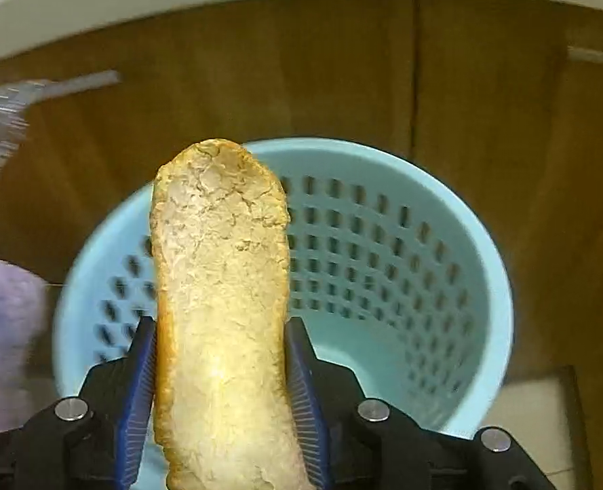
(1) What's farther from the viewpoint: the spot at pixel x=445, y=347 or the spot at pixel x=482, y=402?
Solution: The spot at pixel x=445, y=347.
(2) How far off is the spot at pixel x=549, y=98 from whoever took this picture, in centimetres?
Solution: 30.7 centimetres.
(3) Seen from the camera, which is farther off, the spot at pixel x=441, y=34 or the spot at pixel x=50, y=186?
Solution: The spot at pixel x=50, y=186.
